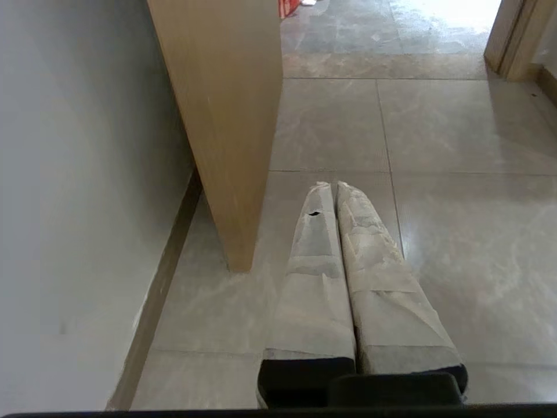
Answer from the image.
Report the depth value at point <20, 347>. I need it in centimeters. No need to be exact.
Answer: Maybe 50 cm.
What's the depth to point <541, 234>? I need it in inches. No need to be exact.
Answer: 39 in.
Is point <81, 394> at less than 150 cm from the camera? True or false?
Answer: True.
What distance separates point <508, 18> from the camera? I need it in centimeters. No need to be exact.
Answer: Maybe 149 cm.
